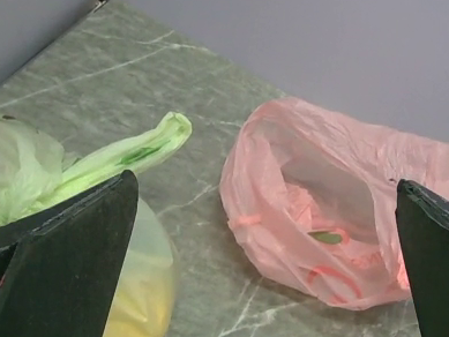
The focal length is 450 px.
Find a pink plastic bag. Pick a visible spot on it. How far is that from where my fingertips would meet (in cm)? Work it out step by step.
Where the fingertips would meet: pixel (265, 187), depth: about 14.9 cm
Pink plastic bag: pixel (312, 176), depth: about 58.0 cm
Forward = object depth - fingertip depth = 58.0 - 14.9 = 43.1 cm
Right of the fingertips: about 4.3 cm
Down from the fingertips: about 3.7 cm
Total distance = sqrt(forward^2 + right^2 + down^2) = sqrt(43.1^2 + 4.3^2 + 3.7^2) = 43.5 cm
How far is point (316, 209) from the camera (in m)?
0.580
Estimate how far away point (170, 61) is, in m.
0.731
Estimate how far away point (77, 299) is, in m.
0.108
